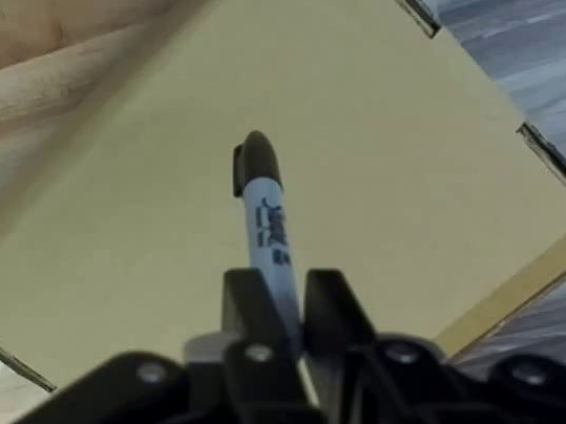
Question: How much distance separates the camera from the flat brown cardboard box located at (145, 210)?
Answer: 404 mm

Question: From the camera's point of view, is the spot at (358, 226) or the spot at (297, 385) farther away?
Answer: the spot at (358, 226)

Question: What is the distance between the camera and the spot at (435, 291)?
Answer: 456 mm

